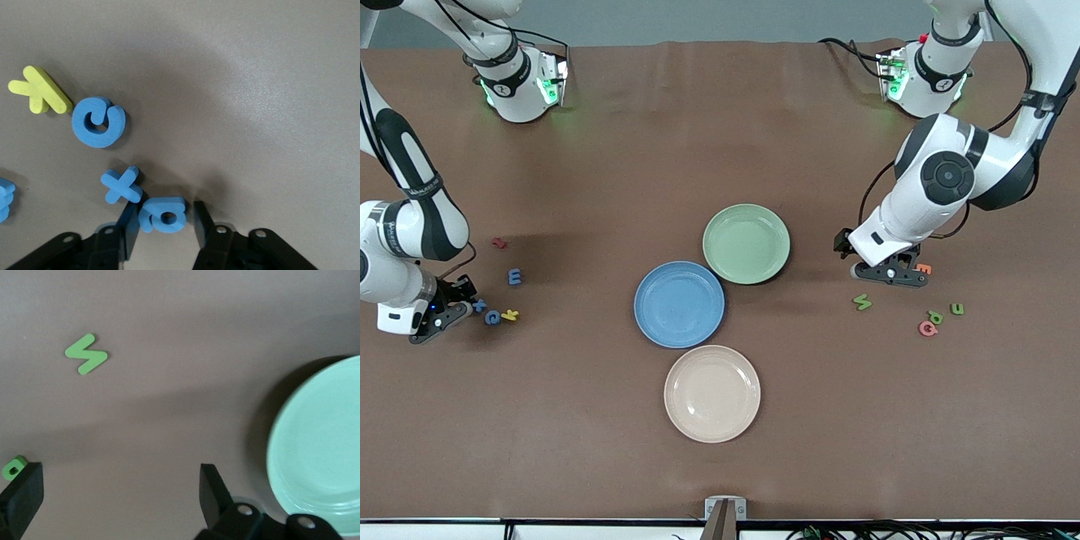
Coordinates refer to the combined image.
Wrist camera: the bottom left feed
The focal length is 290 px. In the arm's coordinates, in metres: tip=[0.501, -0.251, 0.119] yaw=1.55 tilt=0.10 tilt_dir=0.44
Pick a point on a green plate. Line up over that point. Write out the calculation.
Green plate: at (328, 443)
Spot straight below the gripper: (122, 411)
Error right in the picture ≈ 0.221 m
Error up in the picture ≈ -0.042 m
Picture right, in the arm's axes = (cos(yaw), sin(yaw)) = (cos(1.55), sin(1.55)) = (0.021, 1.000)
Picture up, in the arm's axes = (-sin(yaw), cos(yaw)) = (-1.000, 0.021)
Move = error right * picture right + error up * picture up = 0.221 * (0.021, 1.000) + (-0.042) * (-1.000, 0.021) = (0.047, 0.220) m
Target = tip + move = (0.501, -0.251) + (0.047, 0.220) = (0.548, -0.031) m
Length of the move = sqrt(0.047^2 + 0.220^2) = 0.225 m
Already lined up (within 0.02 m)? 0.225 >= 0.02, so no
